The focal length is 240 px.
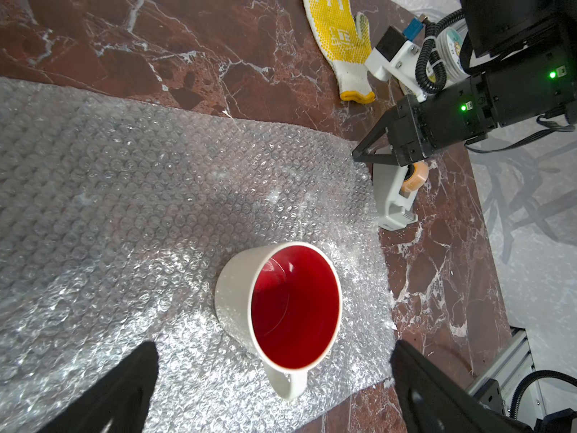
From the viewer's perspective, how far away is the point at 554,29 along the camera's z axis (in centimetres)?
20.7

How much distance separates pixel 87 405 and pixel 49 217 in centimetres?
16.7

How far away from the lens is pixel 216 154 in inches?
9.75

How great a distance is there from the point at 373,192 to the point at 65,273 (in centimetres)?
36.5

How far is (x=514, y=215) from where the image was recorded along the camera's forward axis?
2.003 ft

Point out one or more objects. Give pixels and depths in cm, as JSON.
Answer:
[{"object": "white mug", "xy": [281, 300], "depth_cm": 25.2}, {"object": "bubble wrap", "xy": [97, 206], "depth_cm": 18.3}]

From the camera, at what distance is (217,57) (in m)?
0.266

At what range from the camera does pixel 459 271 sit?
49.2 centimetres

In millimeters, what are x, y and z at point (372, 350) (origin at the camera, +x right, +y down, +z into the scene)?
(110, 165, 327)

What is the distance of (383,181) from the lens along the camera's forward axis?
0.369 metres

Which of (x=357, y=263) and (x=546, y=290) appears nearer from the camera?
(x=357, y=263)

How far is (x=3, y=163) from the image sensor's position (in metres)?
0.157

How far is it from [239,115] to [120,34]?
12.5cm

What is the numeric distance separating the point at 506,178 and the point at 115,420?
80.3 cm

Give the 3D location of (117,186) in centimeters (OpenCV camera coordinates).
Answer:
(-14.3, -2.4, 19.3)

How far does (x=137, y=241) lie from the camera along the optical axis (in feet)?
0.640

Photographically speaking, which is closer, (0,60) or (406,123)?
(0,60)

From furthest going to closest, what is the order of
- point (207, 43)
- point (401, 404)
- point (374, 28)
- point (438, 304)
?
1. point (374, 28)
2. point (438, 304)
3. point (207, 43)
4. point (401, 404)
